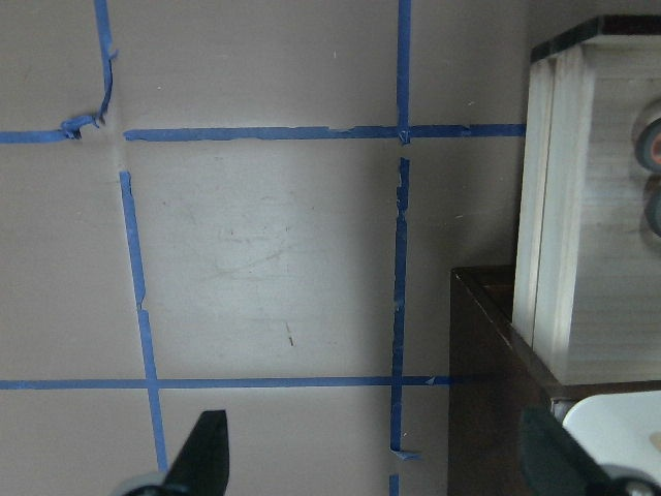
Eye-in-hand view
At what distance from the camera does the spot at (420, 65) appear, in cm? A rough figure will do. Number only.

40

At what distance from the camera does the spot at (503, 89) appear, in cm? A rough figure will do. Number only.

41

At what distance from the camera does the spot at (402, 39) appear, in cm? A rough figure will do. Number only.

40

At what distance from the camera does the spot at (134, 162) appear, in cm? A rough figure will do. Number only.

43

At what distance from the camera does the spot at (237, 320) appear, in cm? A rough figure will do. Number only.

47

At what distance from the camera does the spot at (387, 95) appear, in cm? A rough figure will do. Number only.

41

